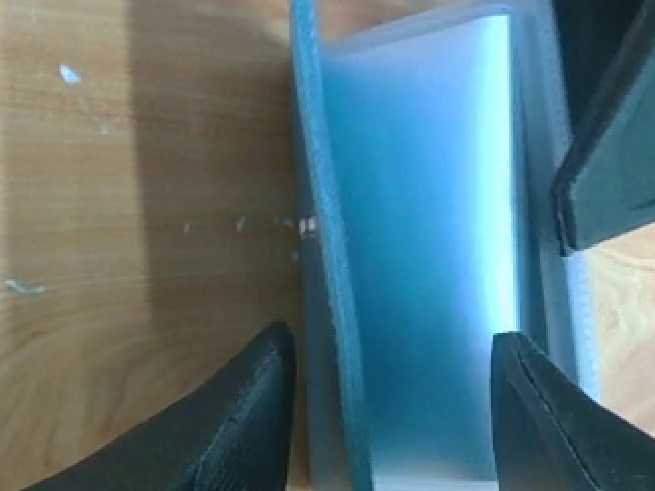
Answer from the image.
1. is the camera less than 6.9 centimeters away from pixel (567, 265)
No
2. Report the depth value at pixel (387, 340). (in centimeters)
Around 16.1 centimeters
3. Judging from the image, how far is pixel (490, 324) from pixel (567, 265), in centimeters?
Around 1.9 centimeters
